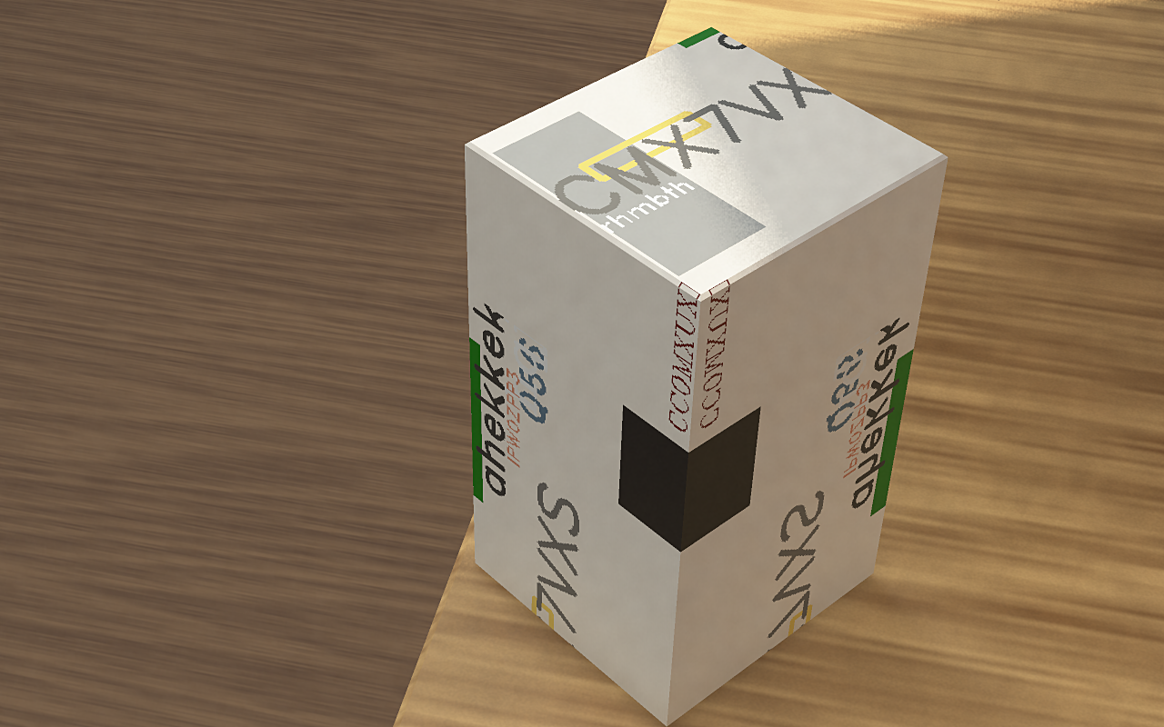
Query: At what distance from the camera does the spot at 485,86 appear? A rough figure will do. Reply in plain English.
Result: About 2.0 meters from the camera.
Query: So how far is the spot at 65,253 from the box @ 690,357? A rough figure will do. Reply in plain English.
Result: They're about 1.5 meters apart.
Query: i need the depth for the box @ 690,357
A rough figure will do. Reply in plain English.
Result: Estimated at 0.3 meters.
